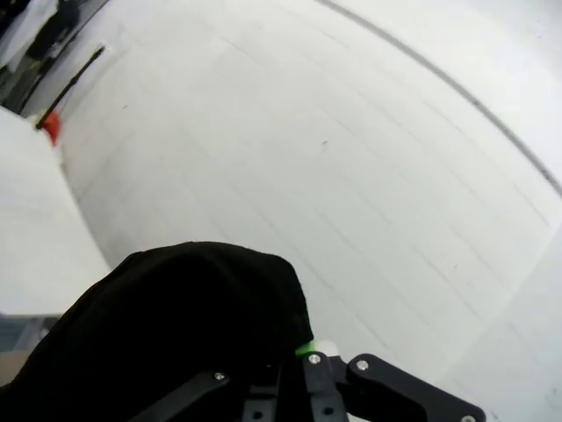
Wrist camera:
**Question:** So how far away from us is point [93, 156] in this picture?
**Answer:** ~1.8 m

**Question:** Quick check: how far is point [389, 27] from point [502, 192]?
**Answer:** ~1.1 m

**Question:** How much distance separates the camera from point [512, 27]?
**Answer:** ~1.3 m

